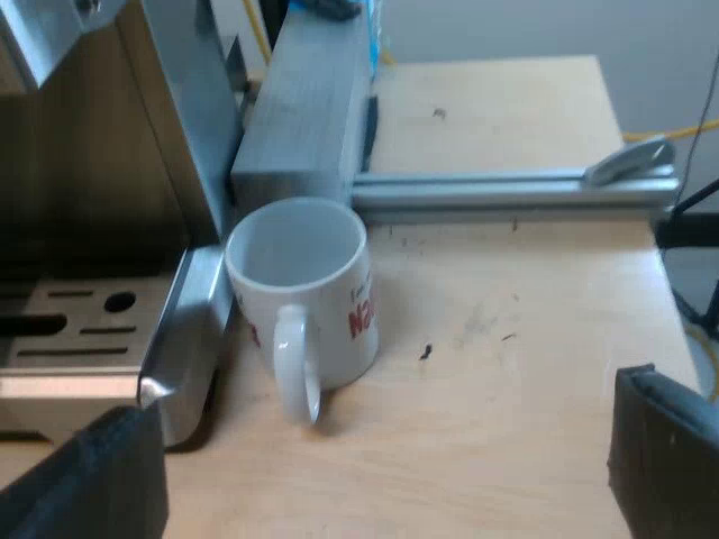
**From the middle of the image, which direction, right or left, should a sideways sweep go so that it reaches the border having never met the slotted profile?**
left

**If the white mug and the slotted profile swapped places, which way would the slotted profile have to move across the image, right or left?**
left

